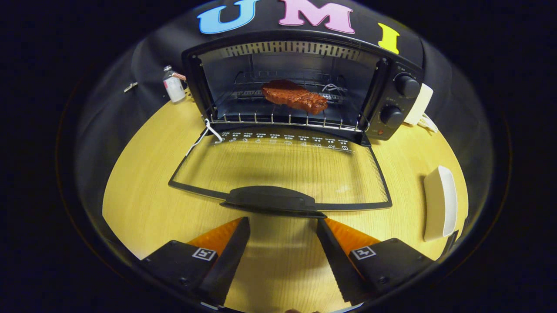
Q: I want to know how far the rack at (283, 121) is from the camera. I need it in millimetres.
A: 212
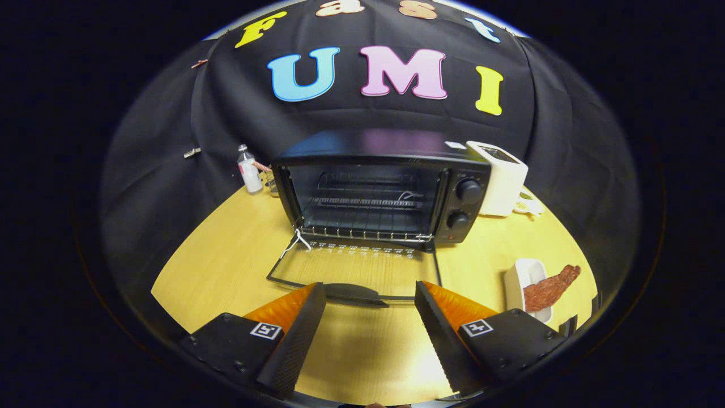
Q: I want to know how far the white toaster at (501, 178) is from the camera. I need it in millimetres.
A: 335
